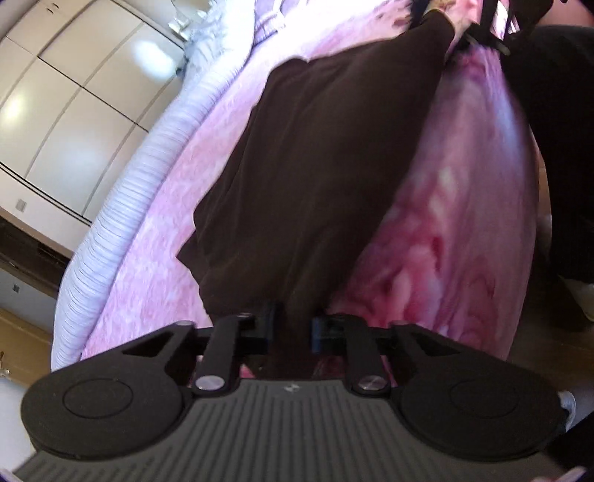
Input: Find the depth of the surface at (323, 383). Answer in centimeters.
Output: 6.3 cm
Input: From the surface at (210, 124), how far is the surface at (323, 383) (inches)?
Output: 31.1 in
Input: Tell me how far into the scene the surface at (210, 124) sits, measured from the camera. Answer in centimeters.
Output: 71.1 cm
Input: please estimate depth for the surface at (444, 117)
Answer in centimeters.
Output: 15.0 cm
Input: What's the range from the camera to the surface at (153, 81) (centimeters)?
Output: 187.5 cm
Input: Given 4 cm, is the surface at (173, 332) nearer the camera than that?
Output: No
